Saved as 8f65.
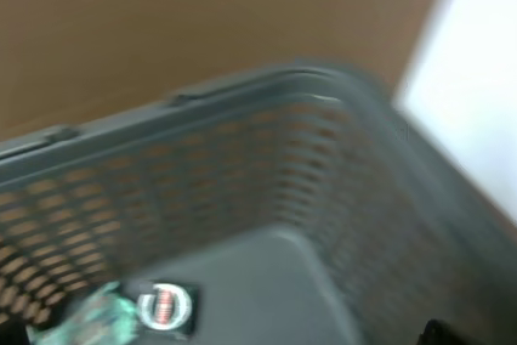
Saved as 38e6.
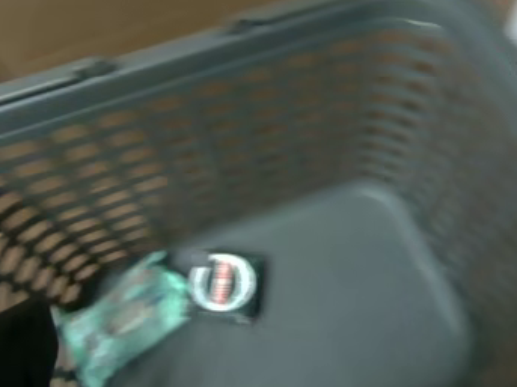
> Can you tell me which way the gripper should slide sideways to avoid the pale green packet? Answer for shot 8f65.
right
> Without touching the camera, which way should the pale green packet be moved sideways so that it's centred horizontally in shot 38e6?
right
